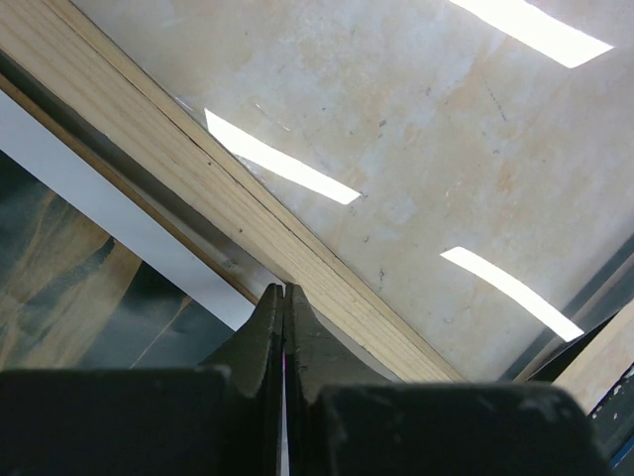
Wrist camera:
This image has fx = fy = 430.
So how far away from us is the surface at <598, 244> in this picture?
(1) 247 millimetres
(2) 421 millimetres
1
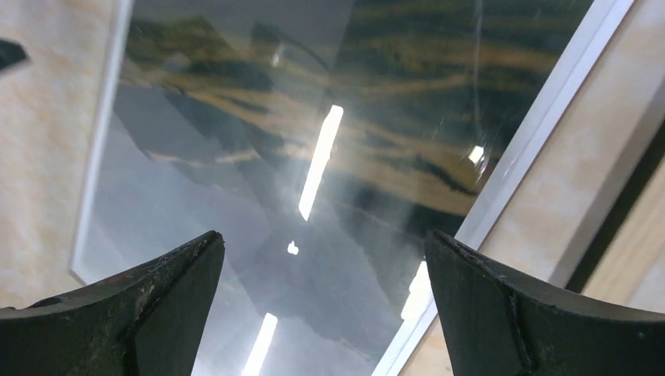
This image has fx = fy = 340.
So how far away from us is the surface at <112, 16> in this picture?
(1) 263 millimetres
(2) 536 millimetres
1
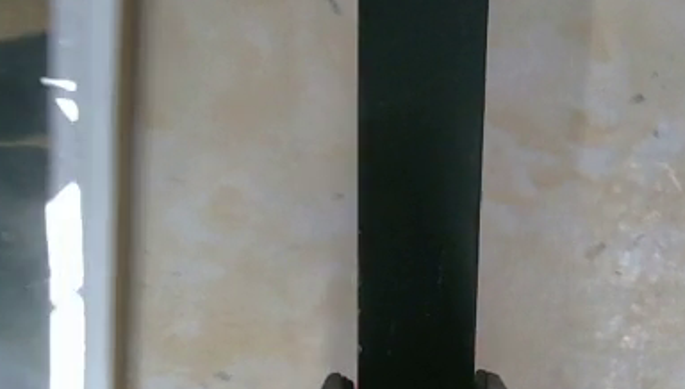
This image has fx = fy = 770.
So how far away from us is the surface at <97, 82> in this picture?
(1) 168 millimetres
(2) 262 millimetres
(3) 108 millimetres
1
